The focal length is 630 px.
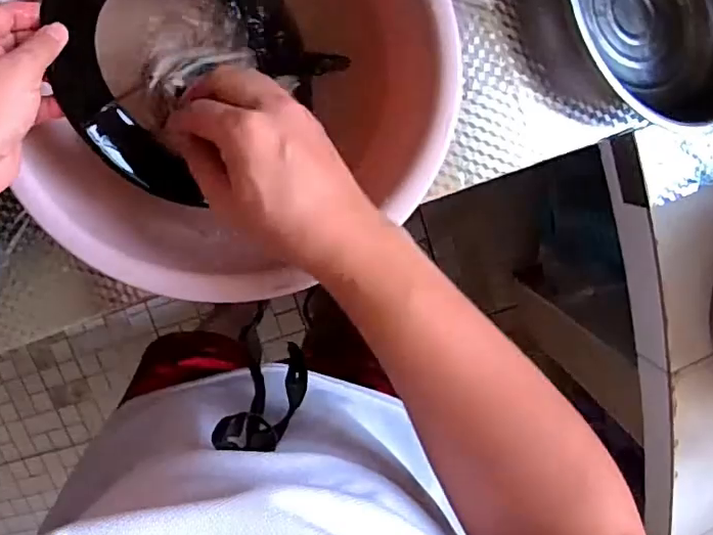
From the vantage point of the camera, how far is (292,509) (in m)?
0.281

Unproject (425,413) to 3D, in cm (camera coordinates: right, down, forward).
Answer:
(4.0, 7.8, 34.3)

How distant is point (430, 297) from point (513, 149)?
263 millimetres

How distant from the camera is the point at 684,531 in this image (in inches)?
26.56

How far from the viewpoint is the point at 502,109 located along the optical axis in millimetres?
539

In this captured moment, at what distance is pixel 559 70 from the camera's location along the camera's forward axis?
545mm

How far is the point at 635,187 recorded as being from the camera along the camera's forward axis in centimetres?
59.3

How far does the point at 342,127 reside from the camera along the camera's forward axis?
0.523 meters

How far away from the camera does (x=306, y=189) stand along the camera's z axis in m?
0.331

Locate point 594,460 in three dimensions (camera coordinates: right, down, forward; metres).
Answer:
(0.135, 0.098, 0.315)

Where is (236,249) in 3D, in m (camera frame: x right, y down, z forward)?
(-0.086, -0.013, 0.448)

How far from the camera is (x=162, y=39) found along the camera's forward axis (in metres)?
0.442

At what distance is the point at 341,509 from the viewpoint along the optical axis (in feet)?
0.965
